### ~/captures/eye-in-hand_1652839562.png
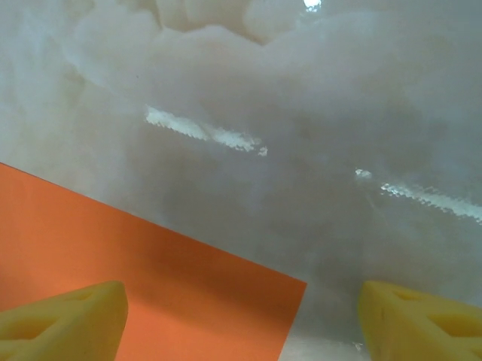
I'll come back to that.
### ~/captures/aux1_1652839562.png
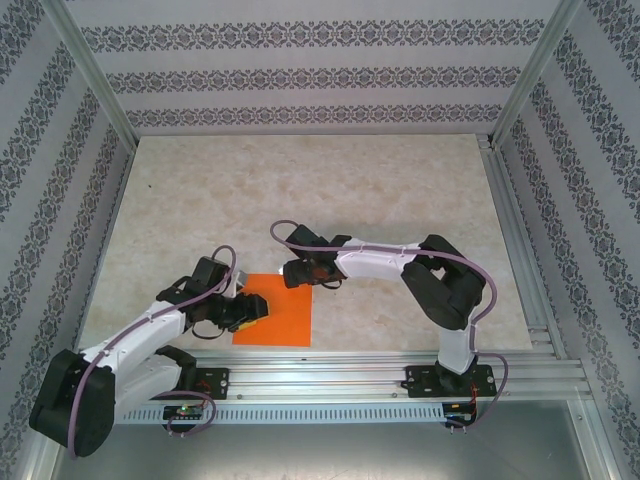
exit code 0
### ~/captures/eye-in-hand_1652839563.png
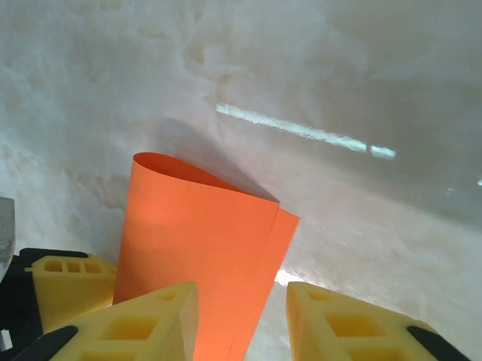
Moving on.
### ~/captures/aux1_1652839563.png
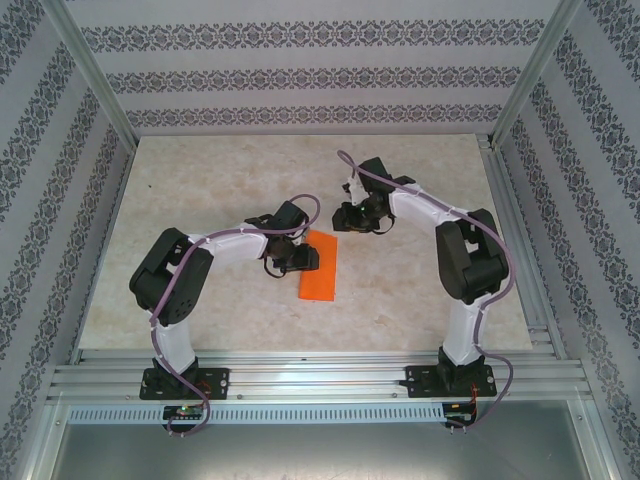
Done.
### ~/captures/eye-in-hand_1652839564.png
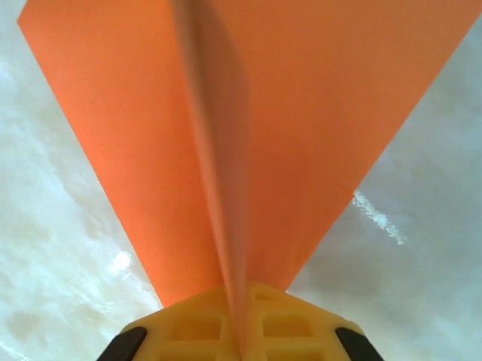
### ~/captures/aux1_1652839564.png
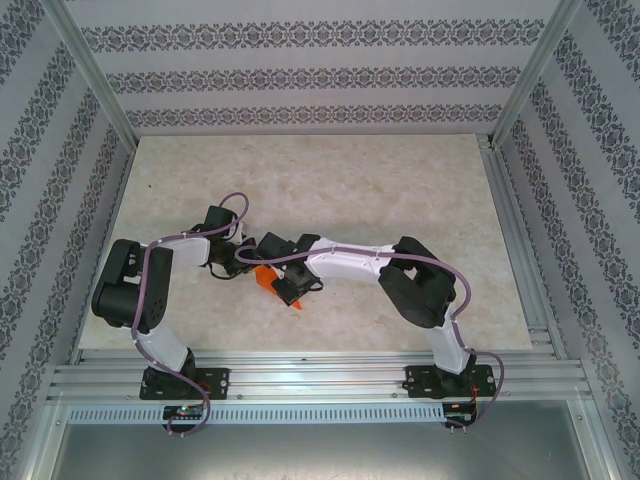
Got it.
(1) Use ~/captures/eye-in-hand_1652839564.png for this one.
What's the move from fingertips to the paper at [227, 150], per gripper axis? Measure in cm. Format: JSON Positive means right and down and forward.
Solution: {"right_cm": -0.5, "down_cm": -4.3, "forward_cm": 1.4}
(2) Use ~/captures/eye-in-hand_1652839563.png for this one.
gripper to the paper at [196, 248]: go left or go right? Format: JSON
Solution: {"result": "left"}
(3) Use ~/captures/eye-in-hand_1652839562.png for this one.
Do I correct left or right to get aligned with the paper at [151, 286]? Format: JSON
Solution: {"result": "left"}
